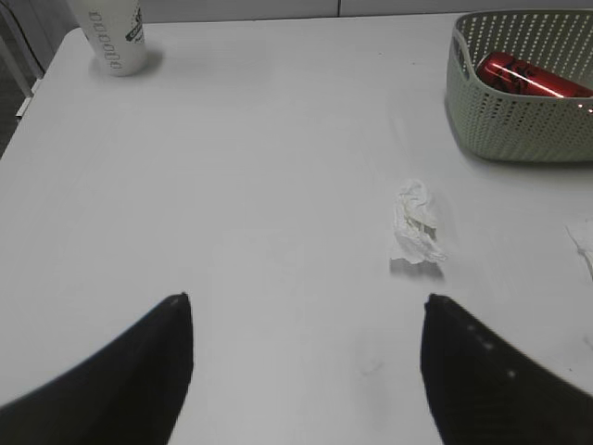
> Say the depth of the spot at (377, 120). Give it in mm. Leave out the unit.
554
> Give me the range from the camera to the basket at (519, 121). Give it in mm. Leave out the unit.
447
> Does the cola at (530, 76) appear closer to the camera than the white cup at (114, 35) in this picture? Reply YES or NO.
YES
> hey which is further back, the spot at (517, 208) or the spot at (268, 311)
spot at (517, 208)
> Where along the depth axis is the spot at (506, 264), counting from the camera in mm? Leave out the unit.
422
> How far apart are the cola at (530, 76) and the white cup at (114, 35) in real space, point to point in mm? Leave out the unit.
487
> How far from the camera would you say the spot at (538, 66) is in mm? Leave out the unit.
555
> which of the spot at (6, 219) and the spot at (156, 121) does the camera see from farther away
spot at (156, 121)
